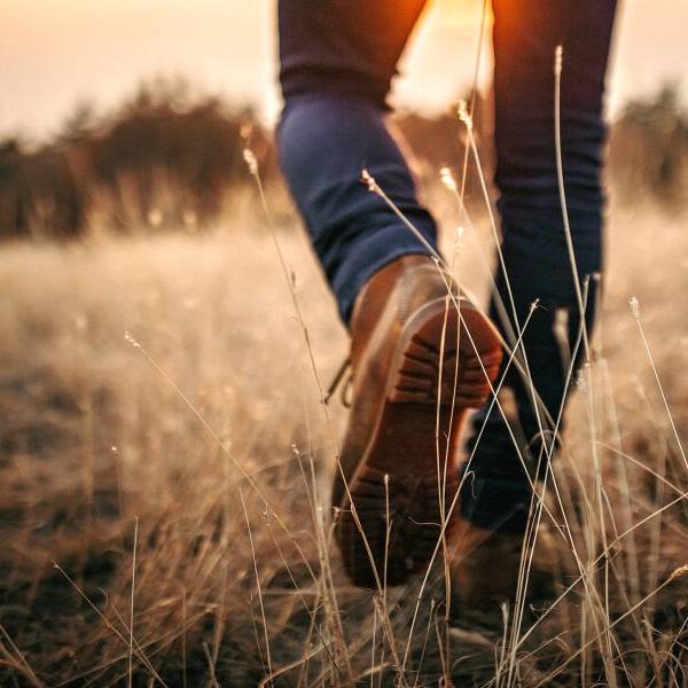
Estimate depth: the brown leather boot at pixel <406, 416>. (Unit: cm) 103.4
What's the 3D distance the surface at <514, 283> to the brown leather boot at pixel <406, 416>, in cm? 20.5
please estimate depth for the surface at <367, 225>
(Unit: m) 1.105
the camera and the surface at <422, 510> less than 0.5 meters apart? nope
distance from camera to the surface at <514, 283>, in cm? 115.6
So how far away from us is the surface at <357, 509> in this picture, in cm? 105.5
